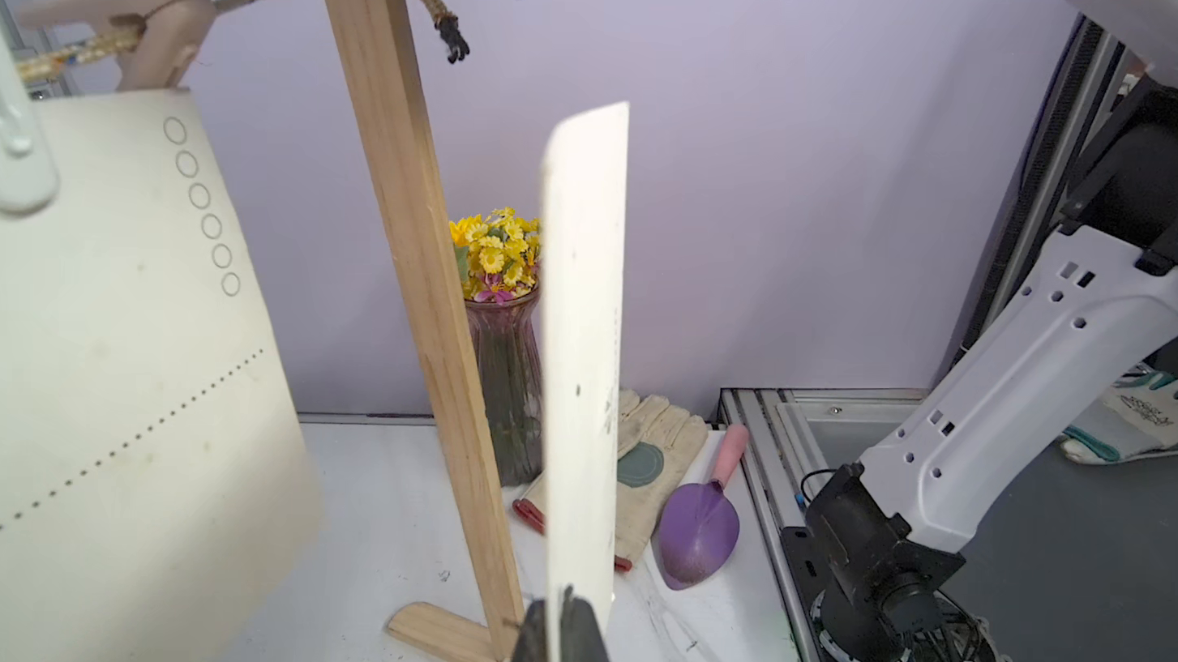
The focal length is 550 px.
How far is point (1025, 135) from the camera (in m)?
0.56
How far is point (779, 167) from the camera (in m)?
0.58
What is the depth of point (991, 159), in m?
0.57
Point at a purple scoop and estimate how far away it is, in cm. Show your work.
Location: (700, 520)
Edge pixels: (667, 503), (734, 510)
Span in the image = √((734 - 667)² + (510 - 503)²) = 67 px
Actual span ≈ 6.5 cm
Distance from the camera = focal length · actual span / span in the image = 550 · 6.5 / 67 = 53.4 cm
